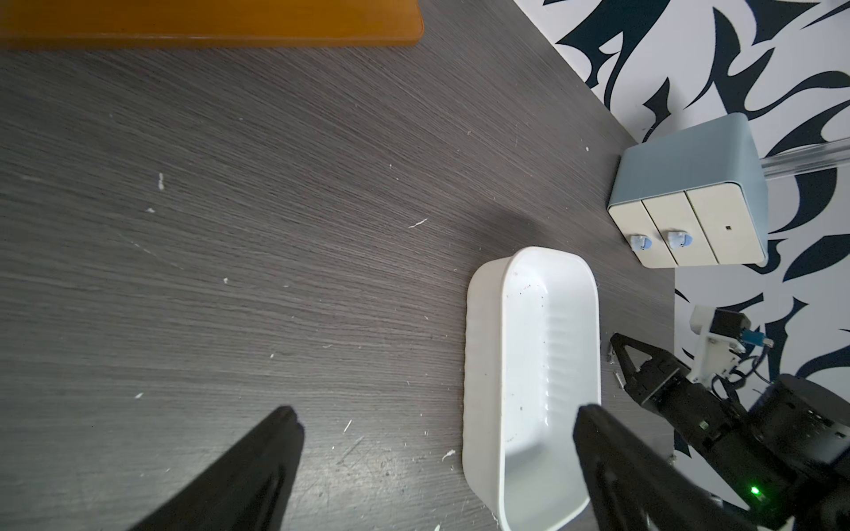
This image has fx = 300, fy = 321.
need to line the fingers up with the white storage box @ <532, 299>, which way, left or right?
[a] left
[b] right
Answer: b
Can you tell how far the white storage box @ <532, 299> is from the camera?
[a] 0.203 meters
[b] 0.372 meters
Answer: b
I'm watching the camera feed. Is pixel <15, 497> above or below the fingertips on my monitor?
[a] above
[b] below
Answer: b
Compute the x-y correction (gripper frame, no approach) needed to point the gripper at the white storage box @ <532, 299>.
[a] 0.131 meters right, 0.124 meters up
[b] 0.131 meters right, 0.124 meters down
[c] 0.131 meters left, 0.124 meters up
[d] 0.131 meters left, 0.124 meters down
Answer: b
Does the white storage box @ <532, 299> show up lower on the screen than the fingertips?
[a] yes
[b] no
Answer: b
